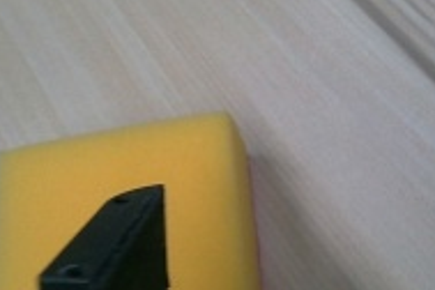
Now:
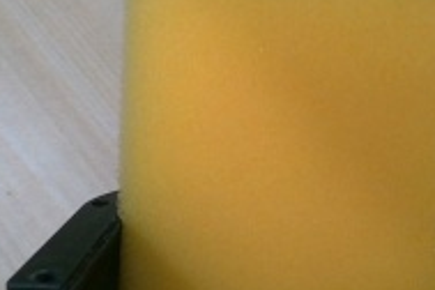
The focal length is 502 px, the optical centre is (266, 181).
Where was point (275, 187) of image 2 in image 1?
out of view
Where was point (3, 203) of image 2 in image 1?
out of view
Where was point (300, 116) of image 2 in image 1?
out of view
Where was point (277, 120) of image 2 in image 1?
out of view
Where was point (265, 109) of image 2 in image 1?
out of view
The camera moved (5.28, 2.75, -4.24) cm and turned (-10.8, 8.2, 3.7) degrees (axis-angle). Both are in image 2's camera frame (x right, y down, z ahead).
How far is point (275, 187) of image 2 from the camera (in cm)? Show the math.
In image 1: out of view, so can't triangulate
Estimated depth ≈ 7.5 cm
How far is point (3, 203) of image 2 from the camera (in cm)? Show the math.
In image 1: out of view, so can't triangulate
Estimated depth ≈ 19.1 cm
